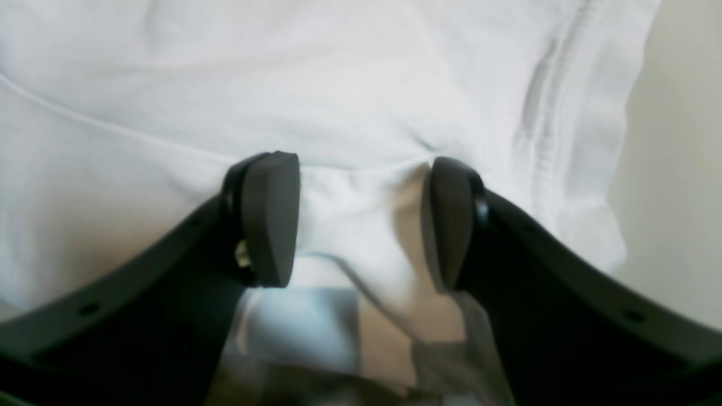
1. Depth to the T-shirt at (282, 84), please.
11.1 centimetres
2. What's the range from the camera to the surface at (272, 87)?
11.0 centimetres
3. For this image, determine the depth of the surface at (173, 245).
7.0 centimetres
